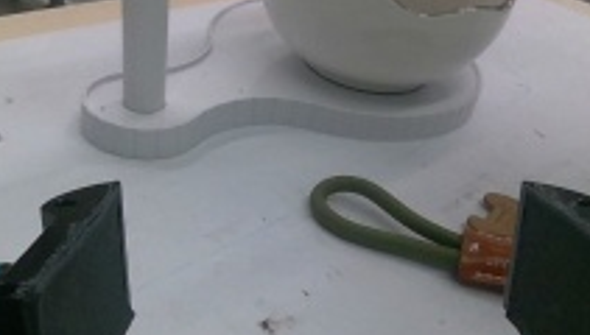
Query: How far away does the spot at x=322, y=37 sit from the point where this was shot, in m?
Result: Somewhere near 0.308 m.
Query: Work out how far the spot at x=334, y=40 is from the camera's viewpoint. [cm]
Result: The spot at x=334, y=40 sits about 30.6 cm away.
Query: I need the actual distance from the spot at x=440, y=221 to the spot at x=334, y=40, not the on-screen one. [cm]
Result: It comes to 10.3 cm.
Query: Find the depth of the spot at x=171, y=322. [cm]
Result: Roughly 20.1 cm from the viewpoint.
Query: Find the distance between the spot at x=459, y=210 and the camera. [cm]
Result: Depth: 28.5 cm.
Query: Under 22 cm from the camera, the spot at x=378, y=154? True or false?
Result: False
